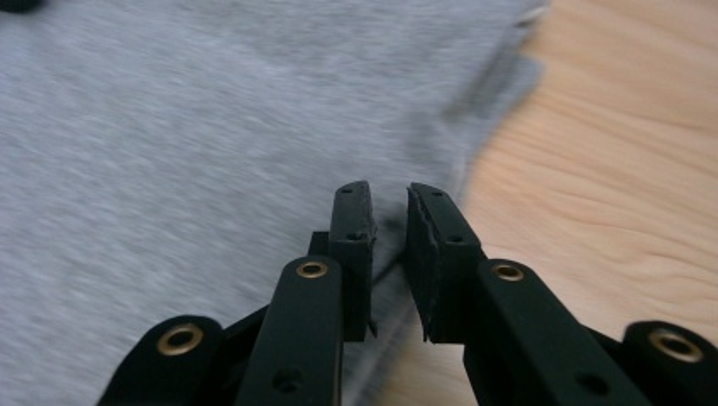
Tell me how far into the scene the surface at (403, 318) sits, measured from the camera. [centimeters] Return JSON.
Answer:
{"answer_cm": 9.1}
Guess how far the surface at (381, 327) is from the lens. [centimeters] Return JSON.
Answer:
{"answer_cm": 9.0}
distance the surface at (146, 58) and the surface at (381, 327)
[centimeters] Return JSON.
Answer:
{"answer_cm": 14.8}
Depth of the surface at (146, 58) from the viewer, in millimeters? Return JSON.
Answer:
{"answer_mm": 155}
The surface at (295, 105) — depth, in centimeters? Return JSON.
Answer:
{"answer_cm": 13.4}
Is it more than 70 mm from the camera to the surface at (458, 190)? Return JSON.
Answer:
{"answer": true}
